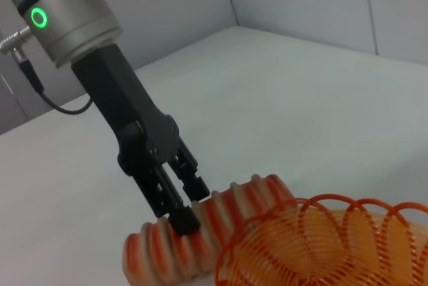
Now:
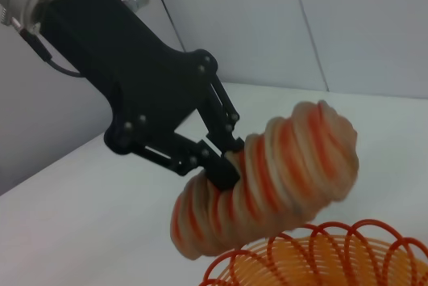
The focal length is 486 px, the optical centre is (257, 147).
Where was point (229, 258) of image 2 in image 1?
[258, 221]
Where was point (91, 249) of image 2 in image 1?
[118, 187]
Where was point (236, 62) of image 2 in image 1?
[281, 12]
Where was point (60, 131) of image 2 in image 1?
hidden
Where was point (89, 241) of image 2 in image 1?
[116, 180]
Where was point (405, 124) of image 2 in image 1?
out of view
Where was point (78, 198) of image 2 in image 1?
[108, 134]
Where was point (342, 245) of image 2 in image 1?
[380, 225]
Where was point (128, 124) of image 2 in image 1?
moved
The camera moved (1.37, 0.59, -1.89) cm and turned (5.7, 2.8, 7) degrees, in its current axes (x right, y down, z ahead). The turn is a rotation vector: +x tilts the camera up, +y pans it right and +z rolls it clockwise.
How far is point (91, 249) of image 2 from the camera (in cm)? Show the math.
Same point in image 1: (118, 187)
Lens distortion: small
With the camera's turn undone = (118, 187) rotated by (-5.7, -2.8, -7) degrees = (99, 256)
Parallax in x = 99 - 91 = 8 px, too small to triangulate
Estimated depth ≈ 55.2 cm
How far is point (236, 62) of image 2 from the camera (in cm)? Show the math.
Same point in image 1: (281, 12)
Lens distortion: small
With the camera's turn undone = (281, 12) rotated by (-5.7, -2.8, -7) degrees = (244, 62)
Parallax in x = 244 - 236 = 8 px, too small to triangulate
Estimated depth ≈ 84.3 cm
